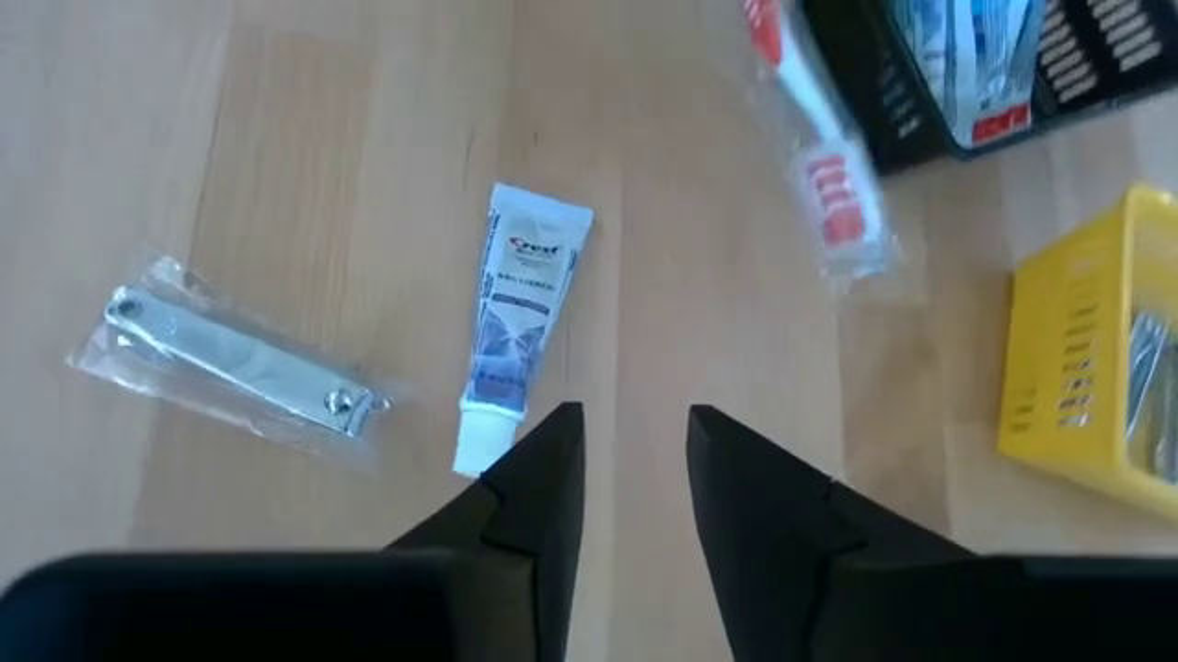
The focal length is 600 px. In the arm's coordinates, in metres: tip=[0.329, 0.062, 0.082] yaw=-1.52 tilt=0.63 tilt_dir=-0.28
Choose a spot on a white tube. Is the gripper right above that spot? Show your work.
White tube: at (538, 232)
Where the gripper would land: (551, 448)
Error right in the image ≈ -0.006 m
Error up in the image ≈ 0.073 m
Image right, in the arm's axes = (cos(yaw), sin(yaw)) = (cos(-1.52), sin(-1.52)) = (0.051, -0.999)
Image up, in the arm's axes = (-sin(yaw), cos(yaw)) = (0.999, 0.051)
Move = error right · image right + error up · image up = -0.006 · (0.051, -0.999) + 0.073 · (0.999, 0.051) = (0.073, 0.010) m
Target = tip + move = (0.329, 0.062) + (0.073, 0.010) = (0.402, 0.072) m
Distance to move = √(0.073² + 0.010²) = 0.074 m
Lined up (within 0.02 m)? 0.074 ≥ 0.02, so no
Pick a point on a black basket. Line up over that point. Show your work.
Black basket: at (1110, 37)
Where the gripper would land: (551, 448)
Error right in the image ≈ 0.251 m
Error up in the image ≈ 0.184 m
Image right, in the arm's axes = (cos(yaw), sin(yaw)) = (cos(-1.52), sin(-1.52)) = (0.051, -0.999)
Image up, in the arm's axes = (-sin(yaw), cos(yaw)) = (0.999, 0.051)
Move = error right · image right + error up · image up = 0.251 · (0.051, -0.999) + 0.184 · (0.999, 0.051) = (0.197, -0.241) m
Target = tip + move = (0.329, 0.062) + (0.197, -0.241) = (0.526, -0.179) m
Distance to move = √(0.197² + (-0.241)²) = 0.311 m
Lined up already (within 0.02 m)? 0.311 ≥ 0.02, so no
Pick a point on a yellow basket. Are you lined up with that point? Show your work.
Yellow basket: at (1101, 274)
Where the gripper would land: (551, 448)
Error right in the image ≈ 0.197 m
Error up in the image ≈ 0.062 m
Image right, in the arm's axes = (cos(yaw), sin(yaw)) = (cos(-1.52), sin(-1.52)) = (0.051, -0.999)
Image up, in the arm's axes = (-sin(yaw), cos(yaw)) = (0.999, 0.051)
Move = error right · image right + error up · image up = 0.197 · (0.051, -0.999) + 0.062 · (0.999, 0.051) = (0.072, -0.194) m
Target = tip + move = (0.329, 0.062) + (0.072, -0.194) = (0.401, -0.132) m
Distance to move = √(0.072² + (-0.194)²) = 0.207 m
Lined up (within 0.02 m)? 0.207 ≥ 0.02, so no
